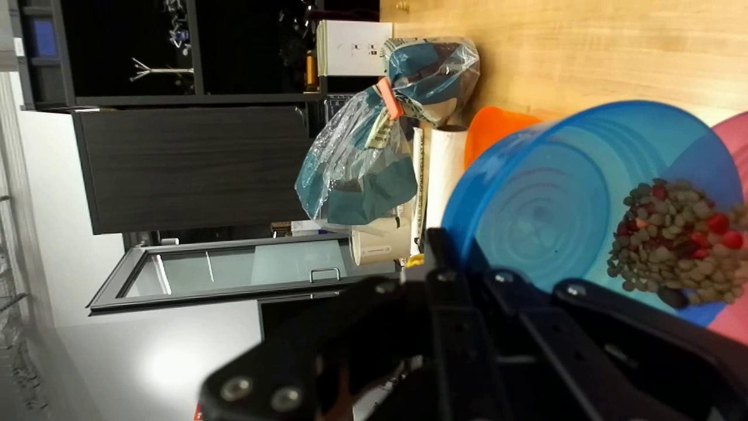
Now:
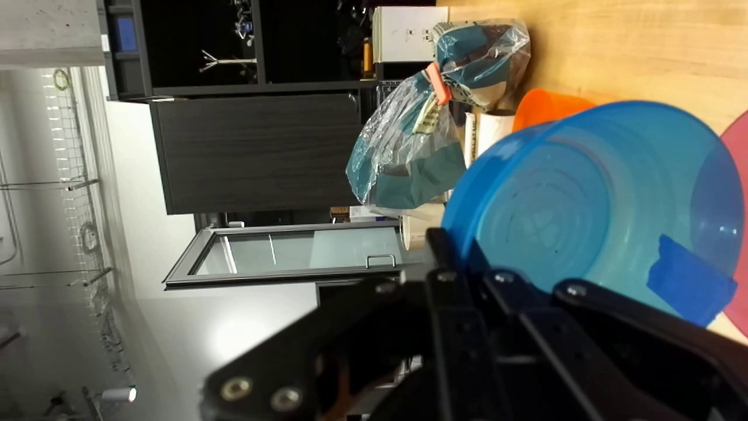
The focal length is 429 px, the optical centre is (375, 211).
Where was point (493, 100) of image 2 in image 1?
[444, 116]
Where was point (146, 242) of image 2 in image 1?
[67, 264]
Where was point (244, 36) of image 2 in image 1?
[179, 45]
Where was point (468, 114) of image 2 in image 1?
[417, 130]
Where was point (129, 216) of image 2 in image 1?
[46, 236]
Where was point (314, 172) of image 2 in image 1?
[257, 186]
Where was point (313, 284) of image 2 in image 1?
[255, 301]
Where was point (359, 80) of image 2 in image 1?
[303, 93]
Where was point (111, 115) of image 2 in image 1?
[25, 126]
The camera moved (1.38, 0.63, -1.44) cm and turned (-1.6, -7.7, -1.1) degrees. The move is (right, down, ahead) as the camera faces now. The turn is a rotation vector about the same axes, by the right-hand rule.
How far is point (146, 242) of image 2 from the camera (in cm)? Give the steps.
Same point in image 1: (67, 264)
Lens distortion: small
Without the rotation = (67, 264) rotated by (1.6, 7.7, 1.1) degrees = (147, 243)
Shift in x = 147 - 146 = 1 px, too small to triangulate
Depth by eye ≈ 386.7 cm
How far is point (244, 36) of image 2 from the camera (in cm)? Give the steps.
Same point in image 1: (179, 45)
Lens distortion: small
Without the rotation = (179, 45) rotated by (1.6, 7.7, 1.1) degrees = (246, 37)
Shift in x = 246 - 244 = 2 px, too small to triangulate
Depth by eye ≈ 136.8 cm
